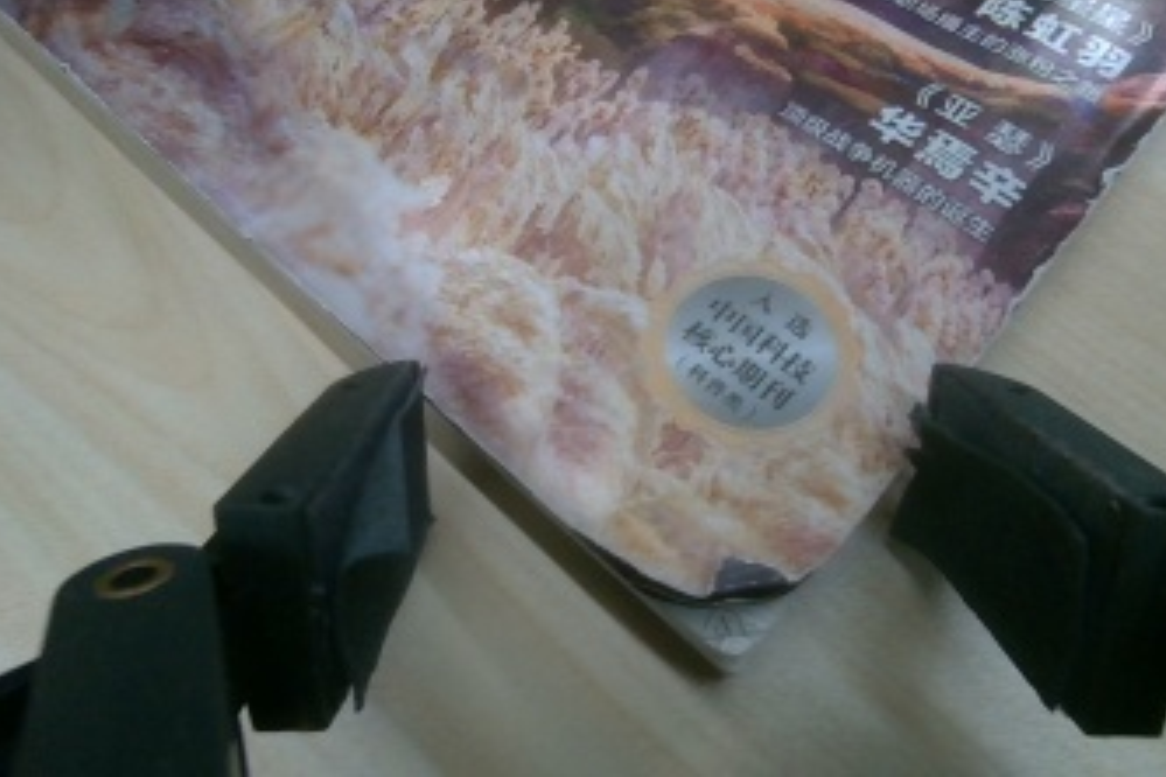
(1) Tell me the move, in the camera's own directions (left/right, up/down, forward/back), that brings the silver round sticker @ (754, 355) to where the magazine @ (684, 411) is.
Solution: 1.1 centimetres to the left / 0.9 centimetres down / 0.1 centimetres back
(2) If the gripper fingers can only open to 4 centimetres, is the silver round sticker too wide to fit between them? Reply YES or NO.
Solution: NO
